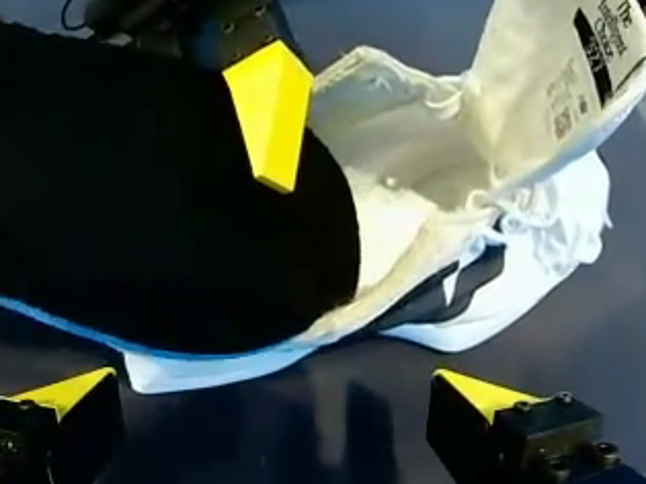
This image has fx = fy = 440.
Depth of the point at x=101, y=359 from the viewer?
about 0.185 metres
Depth of the point at x=29, y=154 from the viewer?
about 0.065 metres
Depth of the point at x=499, y=64 from the viewer?
about 0.141 metres
Depth of the point at x=78, y=411 from the viewer?
about 0.075 metres
Depth of the point at x=279, y=431 from the viewer?
about 0.187 metres
Depth of the point at x=454, y=68 from the viewer?
about 0.317 metres
